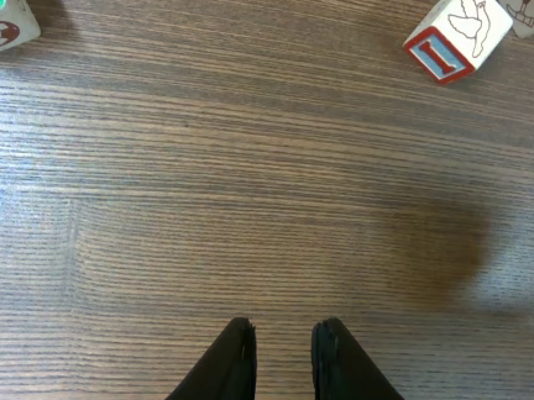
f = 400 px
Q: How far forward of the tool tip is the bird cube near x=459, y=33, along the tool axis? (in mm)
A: Estimated 119 millimeters.
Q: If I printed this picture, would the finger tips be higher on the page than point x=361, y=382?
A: Yes.
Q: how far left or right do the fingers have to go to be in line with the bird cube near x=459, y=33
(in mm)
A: Close to 75 millimeters to the right.
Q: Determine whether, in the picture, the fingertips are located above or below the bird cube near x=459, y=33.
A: In the picture, the fingertips are below the bird cube near x=459, y=33.
